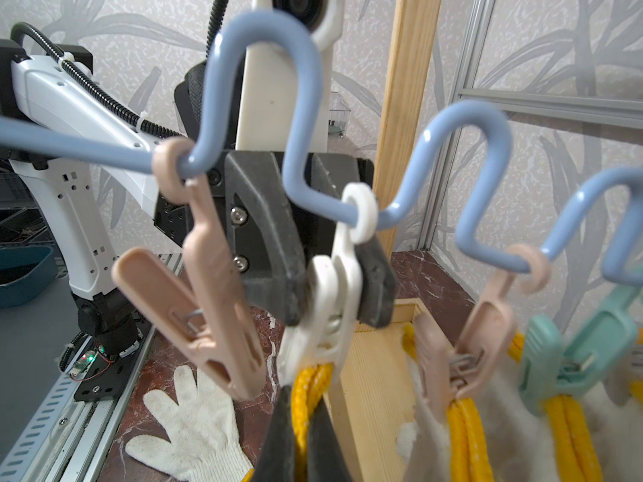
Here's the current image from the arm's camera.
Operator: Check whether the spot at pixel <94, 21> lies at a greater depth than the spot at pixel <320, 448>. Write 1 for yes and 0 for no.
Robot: 1
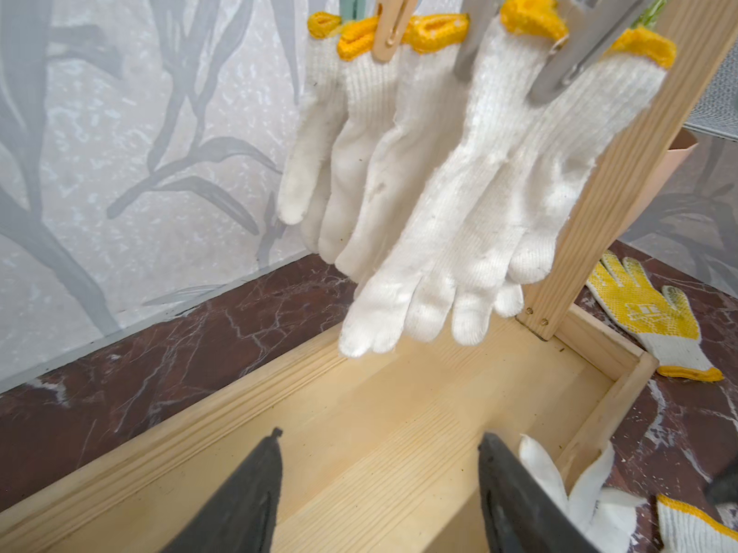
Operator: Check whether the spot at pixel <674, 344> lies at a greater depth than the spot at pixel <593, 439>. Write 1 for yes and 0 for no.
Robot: 1
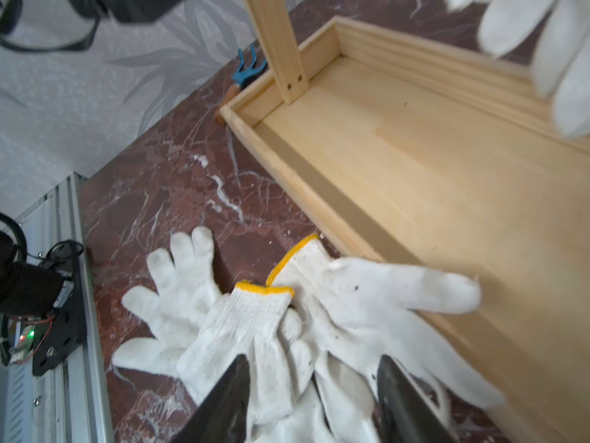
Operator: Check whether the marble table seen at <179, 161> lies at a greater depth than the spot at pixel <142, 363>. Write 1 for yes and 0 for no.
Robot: 1
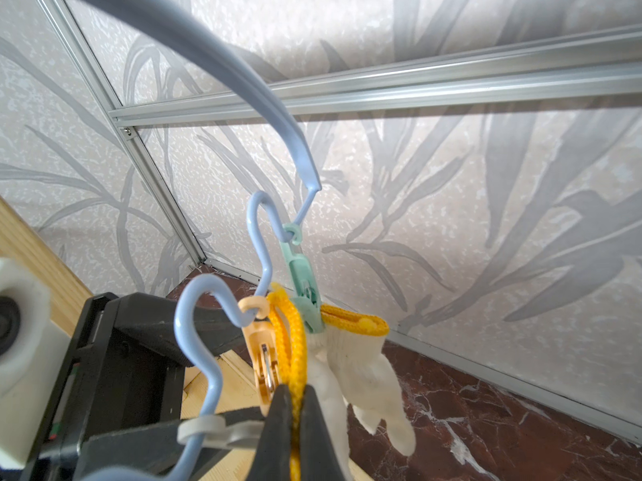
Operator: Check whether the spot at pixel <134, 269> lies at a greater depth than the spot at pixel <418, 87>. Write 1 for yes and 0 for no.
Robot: 1
